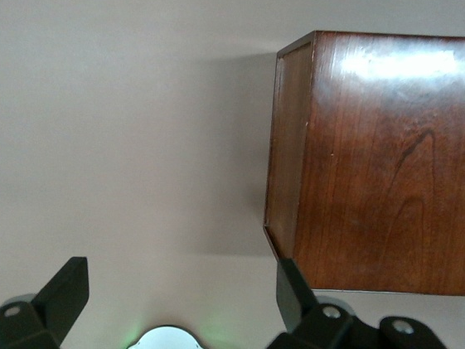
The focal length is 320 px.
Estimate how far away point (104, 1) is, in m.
0.581
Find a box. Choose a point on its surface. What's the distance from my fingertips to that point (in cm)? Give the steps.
Where the fingertips would meet: pixel (182, 275), depth ≈ 16.4 cm
Box: pixel (374, 167), depth ≈ 41.2 cm
Ahead = object depth − fingertip depth = 41.2 − 16.4 = 24.8 cm
Right of the fingertips ≈ 23.2 cm
Down from the fingertips ≈ -4.5 cm
Distance = √(ahead² + right² + down²) = √(24.8² + 23.2² + (-4.5)²) = 34.3 cm
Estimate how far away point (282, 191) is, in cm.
51.7
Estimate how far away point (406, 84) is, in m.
0.394
